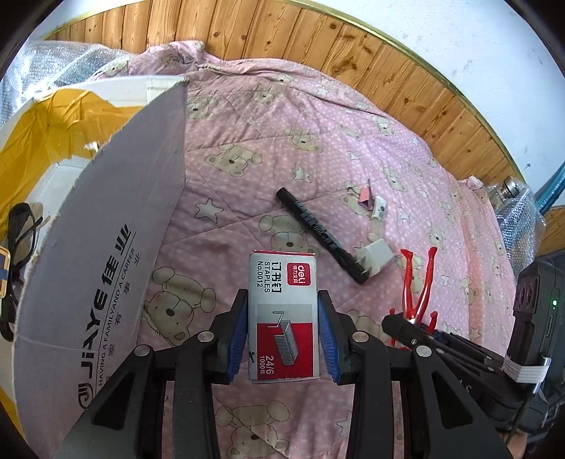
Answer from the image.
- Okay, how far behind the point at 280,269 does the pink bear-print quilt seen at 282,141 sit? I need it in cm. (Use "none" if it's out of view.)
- 18 centimetres
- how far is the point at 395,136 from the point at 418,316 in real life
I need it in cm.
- 42 centimetres
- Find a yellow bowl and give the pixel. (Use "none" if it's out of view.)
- none
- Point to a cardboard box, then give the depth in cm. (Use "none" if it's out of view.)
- 105,247, 8 centimetres
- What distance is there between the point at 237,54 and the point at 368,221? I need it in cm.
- 46 centimetres
